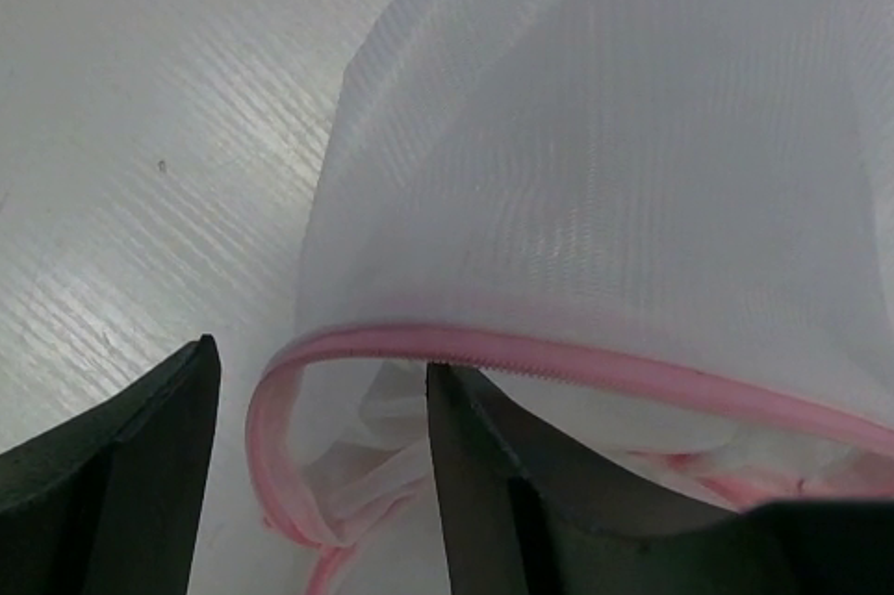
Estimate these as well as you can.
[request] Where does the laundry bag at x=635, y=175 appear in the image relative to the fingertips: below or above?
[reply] Above.
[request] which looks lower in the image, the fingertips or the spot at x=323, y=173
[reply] The fingertips.
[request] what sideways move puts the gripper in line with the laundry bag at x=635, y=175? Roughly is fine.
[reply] 9 cm to the right.
